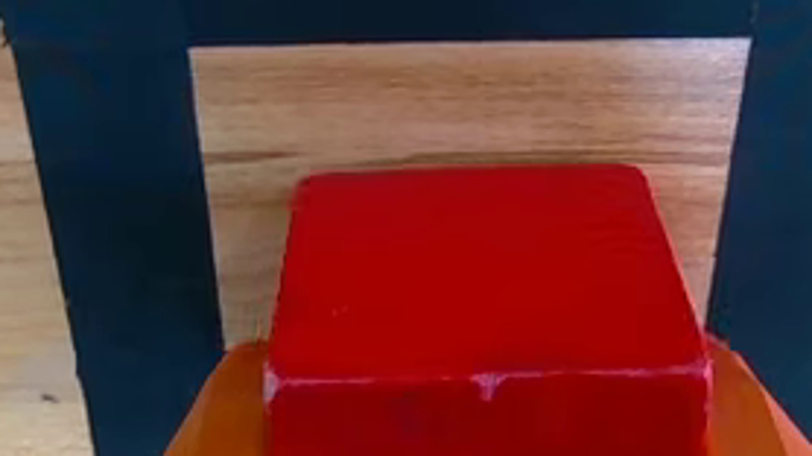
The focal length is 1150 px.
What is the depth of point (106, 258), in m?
0.14
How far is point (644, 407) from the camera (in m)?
0.10
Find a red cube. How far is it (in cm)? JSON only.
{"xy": [492, 355], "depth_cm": 10.5}
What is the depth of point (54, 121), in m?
0.13
